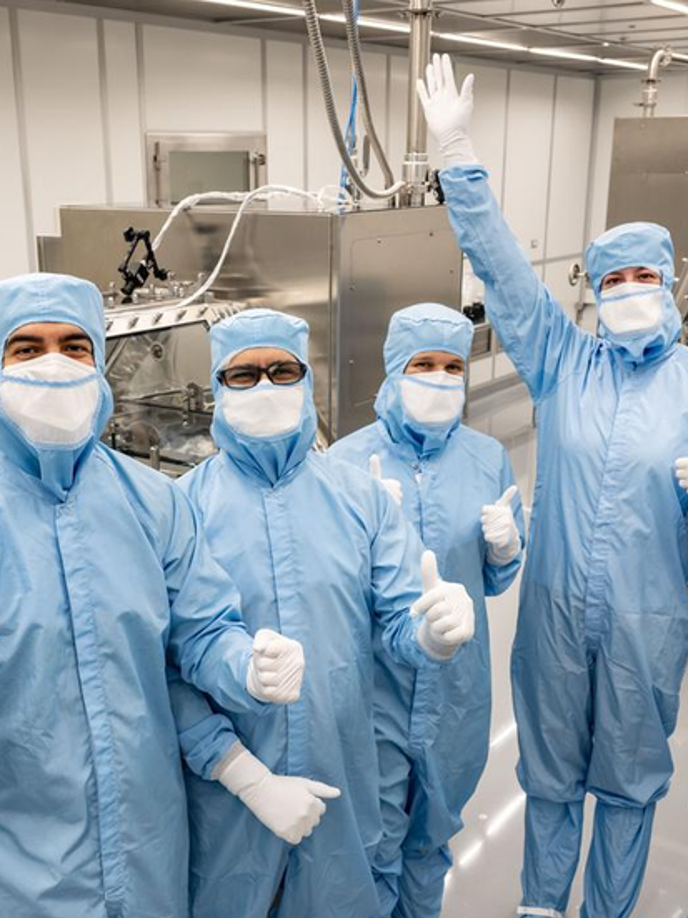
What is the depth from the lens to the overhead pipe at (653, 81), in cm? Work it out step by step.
Edges: (664, 48), (643, 116)
Physical span parallel to the image plane ≈ 30.8 cm
Span in pixels = √((664 − 643)² + (116 − 48)²) = 71 px
Focal length ≈ 1050 px
Depth = focal length × physical span ÷ span in pixels = 1050 × 30.8 ÷ 71 = 455.5 cm
